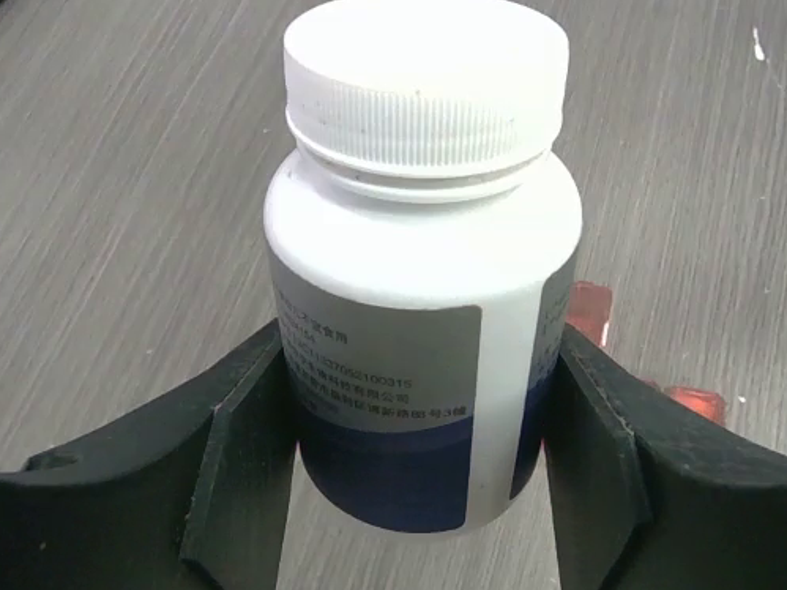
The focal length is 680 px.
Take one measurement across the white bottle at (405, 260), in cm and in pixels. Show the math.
Real size: about 4.4 cm
Endpoints: (270, 245), (571, 279)
Size in the image = sqrt((571 - 270)^2 + (279 - 245)^2) = 303 px
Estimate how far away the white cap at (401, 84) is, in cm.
8.8
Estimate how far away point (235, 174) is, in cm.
42.8
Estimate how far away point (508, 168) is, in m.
0.086
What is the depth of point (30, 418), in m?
0.373
